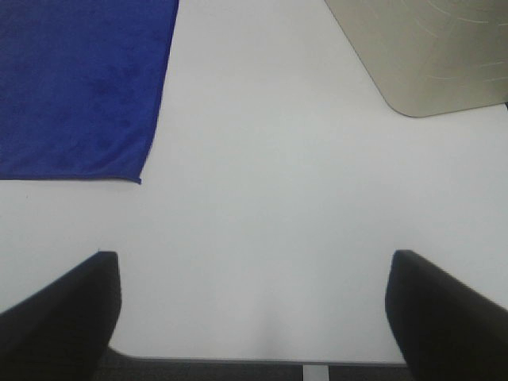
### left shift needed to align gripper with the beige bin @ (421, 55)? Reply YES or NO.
NO

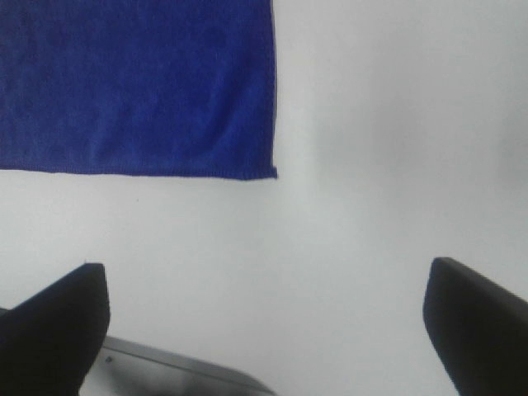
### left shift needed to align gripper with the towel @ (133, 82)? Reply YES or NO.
YES

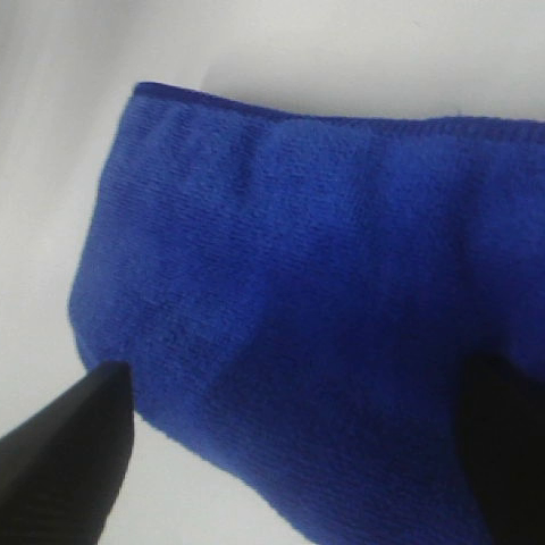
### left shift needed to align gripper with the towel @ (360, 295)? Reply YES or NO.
NO

